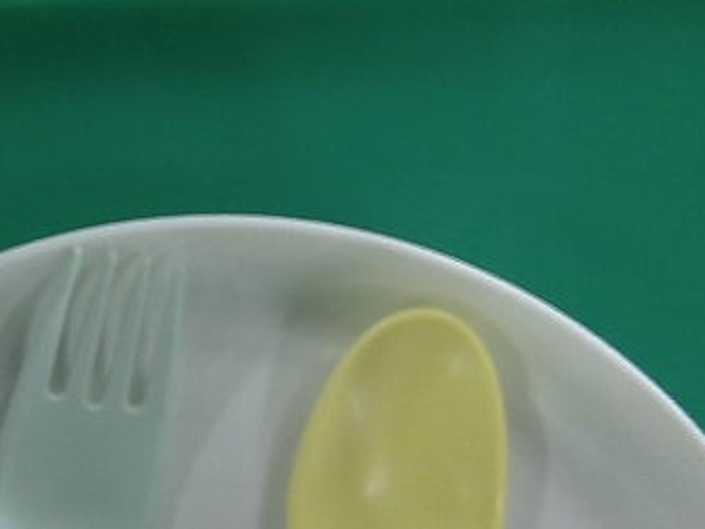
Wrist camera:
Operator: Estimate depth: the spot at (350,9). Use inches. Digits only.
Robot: 6.6
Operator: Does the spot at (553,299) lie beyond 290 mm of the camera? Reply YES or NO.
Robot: NO
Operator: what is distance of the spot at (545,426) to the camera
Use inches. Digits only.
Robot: 6.3
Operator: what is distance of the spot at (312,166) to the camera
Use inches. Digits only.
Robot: 6.6
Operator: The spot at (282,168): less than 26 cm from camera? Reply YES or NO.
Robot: YES
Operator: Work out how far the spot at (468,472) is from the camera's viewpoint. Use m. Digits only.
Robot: 0.154
